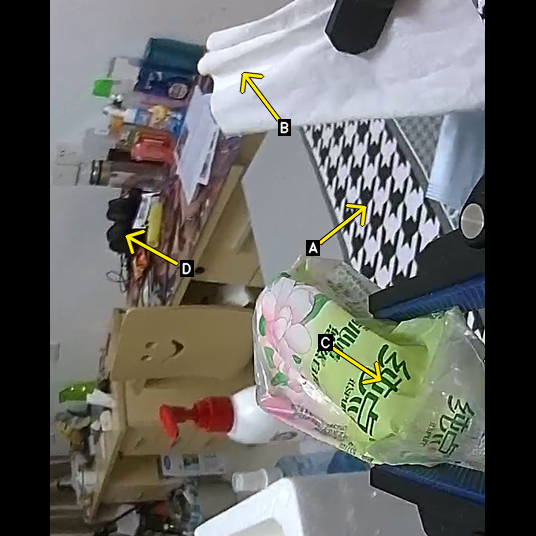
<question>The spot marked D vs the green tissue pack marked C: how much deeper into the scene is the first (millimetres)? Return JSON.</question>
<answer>{"result_mm": 1300}</answer>
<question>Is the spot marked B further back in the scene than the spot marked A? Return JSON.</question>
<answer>{"result": false}</answer>
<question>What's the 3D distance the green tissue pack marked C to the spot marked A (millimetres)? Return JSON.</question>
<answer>{"result_mm": 392}</answer>
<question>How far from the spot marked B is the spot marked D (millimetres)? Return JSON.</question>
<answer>{"result_mm": 1281}</answer>
